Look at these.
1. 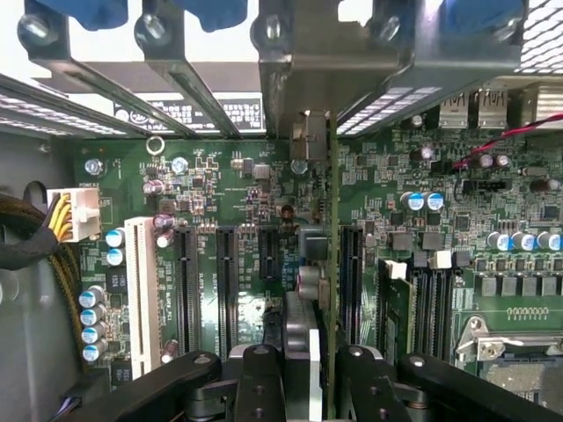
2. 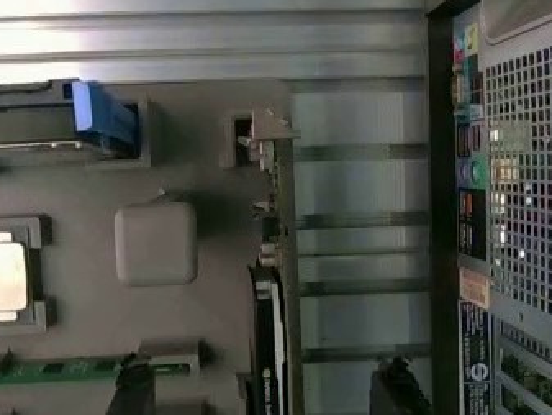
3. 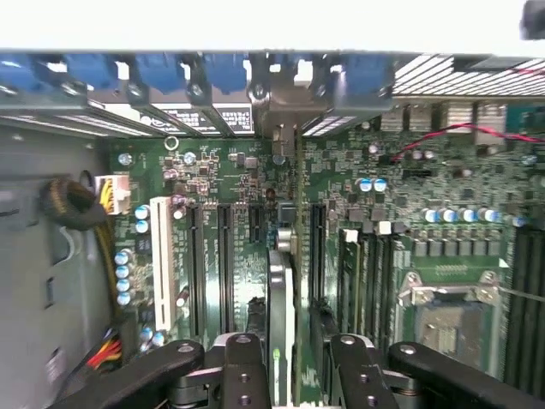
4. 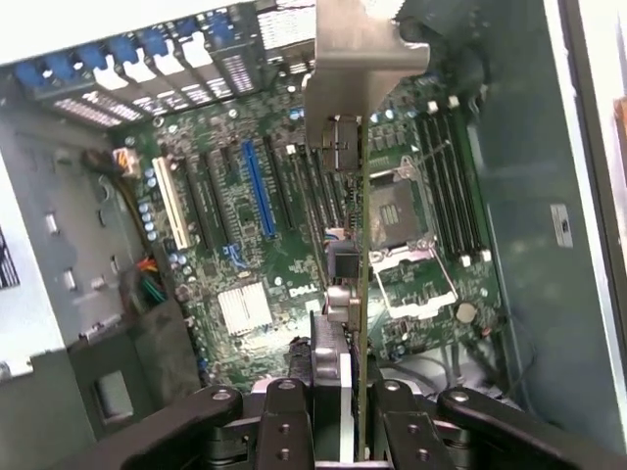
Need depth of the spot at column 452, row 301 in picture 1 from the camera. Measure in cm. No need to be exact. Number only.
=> 18
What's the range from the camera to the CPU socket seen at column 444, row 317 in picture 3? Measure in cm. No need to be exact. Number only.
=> 24
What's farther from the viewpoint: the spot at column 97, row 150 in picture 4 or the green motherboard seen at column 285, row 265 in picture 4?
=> green motherboard seen at column 285, row 265 in picture 4
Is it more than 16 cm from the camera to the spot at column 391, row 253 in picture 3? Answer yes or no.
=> Yes
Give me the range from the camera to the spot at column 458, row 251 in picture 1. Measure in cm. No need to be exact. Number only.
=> 16
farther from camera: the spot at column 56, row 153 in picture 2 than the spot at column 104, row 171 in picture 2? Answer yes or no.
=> No
